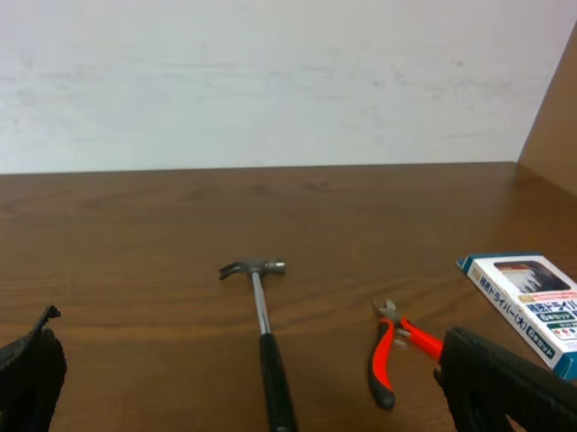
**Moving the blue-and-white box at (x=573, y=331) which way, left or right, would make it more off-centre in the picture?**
Right.

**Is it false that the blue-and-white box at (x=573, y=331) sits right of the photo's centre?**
No.

